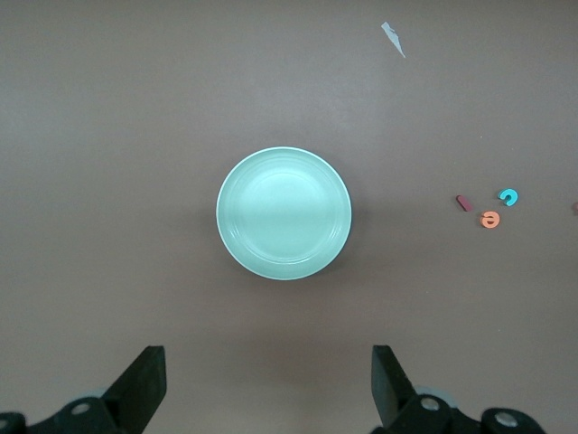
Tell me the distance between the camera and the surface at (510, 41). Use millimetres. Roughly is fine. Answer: 474
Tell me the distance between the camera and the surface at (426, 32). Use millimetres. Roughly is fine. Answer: 477
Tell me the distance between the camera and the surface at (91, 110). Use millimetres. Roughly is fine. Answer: 520
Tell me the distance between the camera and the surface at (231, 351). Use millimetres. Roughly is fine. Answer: 580
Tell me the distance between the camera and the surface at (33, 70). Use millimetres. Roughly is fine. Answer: 513
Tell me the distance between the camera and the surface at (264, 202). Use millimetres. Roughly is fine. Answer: 527
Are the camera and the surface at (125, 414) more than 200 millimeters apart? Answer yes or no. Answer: No
